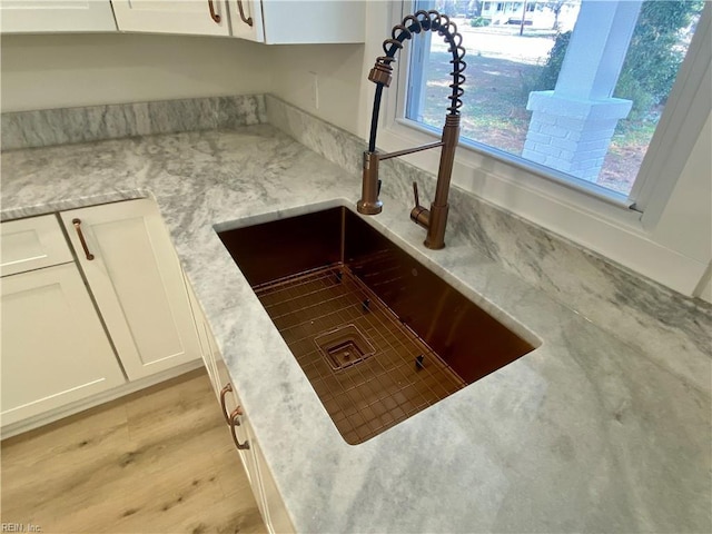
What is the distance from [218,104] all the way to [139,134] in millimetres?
381

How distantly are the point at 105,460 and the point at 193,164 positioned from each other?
3.74 ft

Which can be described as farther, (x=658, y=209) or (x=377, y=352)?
(x=377, y=352)

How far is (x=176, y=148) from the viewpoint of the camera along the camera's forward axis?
5.52 ft

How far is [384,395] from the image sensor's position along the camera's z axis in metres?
0.88

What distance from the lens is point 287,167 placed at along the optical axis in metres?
1.51

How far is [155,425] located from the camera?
5.22 feet

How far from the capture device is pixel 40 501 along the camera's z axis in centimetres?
135

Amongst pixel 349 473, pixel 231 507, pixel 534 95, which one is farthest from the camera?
pixel 231 507

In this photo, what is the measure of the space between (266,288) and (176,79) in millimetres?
1205

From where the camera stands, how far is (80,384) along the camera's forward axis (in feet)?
5.04

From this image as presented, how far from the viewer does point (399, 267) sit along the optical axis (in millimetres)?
1083

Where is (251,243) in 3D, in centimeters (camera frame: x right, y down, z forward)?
(-30, -7, 117)

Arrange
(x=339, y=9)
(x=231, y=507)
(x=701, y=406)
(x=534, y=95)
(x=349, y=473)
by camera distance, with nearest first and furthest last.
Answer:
(x=349, y=473) < (x=701, y=406) < (x=534, y=95) < (x=339, y=9) < (x=231, y=507)

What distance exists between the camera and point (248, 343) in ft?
2.34

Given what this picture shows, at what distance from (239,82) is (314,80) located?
55 centimetres

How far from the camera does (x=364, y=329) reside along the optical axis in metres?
1.06

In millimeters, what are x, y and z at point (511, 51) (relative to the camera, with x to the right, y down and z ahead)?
(353, -490, 914)

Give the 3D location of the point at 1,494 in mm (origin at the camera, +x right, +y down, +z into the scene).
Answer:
(-1208, 776, 1370)

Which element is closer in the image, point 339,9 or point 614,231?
point 614,231

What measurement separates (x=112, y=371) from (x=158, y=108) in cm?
114

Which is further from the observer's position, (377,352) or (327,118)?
(327,118)

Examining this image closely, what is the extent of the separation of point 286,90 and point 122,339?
127 centimetres
